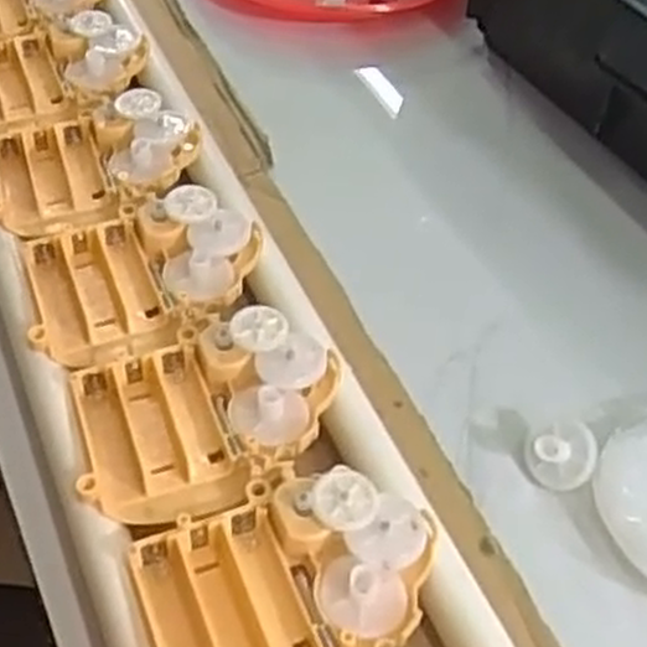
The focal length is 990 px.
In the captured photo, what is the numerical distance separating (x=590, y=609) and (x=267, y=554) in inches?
4.81

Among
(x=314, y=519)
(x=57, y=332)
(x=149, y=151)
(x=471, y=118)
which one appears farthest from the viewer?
(x=471, y=118)

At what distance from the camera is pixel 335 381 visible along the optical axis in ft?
1.28

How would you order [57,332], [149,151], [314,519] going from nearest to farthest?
1. [314,519]
2. [57,332]
3. [149,151]

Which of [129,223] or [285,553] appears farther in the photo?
[129,223]

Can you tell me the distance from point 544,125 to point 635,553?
0.24m

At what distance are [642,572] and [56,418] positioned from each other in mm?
222

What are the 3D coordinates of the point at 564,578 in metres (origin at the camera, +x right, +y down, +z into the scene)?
(0.087, 0.092, 0.391)

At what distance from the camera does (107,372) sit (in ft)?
1.27

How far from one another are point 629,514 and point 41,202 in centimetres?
28.1

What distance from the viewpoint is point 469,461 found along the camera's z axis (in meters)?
0.41

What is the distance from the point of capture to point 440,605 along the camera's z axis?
350 millimetres

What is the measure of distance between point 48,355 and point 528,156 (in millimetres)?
277

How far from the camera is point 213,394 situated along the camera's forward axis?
385mm

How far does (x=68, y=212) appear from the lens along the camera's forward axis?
0.45 meters

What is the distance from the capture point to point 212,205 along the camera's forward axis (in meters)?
0.42

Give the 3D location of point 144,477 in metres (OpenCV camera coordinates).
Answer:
(-0.066, 0.056, 0.364)

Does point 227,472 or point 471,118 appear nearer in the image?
point 227,472

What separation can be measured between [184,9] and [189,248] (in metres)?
0.24

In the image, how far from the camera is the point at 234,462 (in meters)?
0.36

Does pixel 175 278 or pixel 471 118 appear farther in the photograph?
pixel 471 118

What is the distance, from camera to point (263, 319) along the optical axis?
38.4 cm

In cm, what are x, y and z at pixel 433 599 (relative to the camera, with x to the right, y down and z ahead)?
(3.5, 9.1, 35.0)
